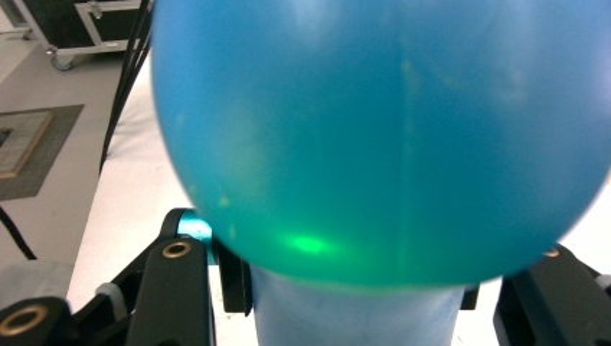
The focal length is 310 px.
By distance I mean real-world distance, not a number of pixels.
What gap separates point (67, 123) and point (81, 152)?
0.29 m

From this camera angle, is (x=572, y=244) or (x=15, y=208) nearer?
(x=572, y=244)

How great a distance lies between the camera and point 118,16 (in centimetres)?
183.0

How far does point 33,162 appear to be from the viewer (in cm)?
139.5

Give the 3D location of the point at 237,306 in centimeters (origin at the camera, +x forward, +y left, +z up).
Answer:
(8.7, 1.9, -3.7)

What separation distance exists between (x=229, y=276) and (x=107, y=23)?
2292 mm

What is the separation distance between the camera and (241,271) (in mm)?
83

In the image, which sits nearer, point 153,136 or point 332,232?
point 332,232

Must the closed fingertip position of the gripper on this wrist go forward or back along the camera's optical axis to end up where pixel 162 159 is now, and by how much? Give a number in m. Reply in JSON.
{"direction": "forward", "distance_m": 0.235}

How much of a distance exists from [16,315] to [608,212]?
16.13 inches

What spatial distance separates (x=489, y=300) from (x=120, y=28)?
2.28 meters

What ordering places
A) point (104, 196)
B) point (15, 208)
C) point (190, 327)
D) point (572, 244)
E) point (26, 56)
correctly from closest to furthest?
point (190, 327) < point (572, 244) < point (104, 196) < point (15, 208) < point (26, 56)

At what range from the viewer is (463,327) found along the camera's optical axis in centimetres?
22.2

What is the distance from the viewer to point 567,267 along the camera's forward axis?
6.9 centimetres

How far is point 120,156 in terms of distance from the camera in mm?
352

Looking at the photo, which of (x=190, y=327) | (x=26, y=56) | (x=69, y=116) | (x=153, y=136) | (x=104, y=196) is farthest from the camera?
(x=26, y=56)

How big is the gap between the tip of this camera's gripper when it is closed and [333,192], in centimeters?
5.5

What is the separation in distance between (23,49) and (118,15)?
3.106 feet

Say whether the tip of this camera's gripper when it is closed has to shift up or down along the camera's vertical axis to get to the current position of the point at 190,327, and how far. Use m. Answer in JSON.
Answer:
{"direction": "down", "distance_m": 0.019}

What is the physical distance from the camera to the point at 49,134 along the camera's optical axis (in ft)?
5.01

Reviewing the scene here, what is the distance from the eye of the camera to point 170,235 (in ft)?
0.27

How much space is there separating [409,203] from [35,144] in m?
1.90

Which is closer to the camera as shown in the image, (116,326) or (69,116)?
(116,326)

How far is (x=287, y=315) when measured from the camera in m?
0.07

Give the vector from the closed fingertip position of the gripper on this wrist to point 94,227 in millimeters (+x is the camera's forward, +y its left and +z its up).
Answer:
(174, 203, -44)

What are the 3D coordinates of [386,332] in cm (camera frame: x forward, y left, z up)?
(7.1, -1.9, -3.6)

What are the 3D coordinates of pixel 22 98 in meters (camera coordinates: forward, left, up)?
(1.748, 1.588, 0.415)
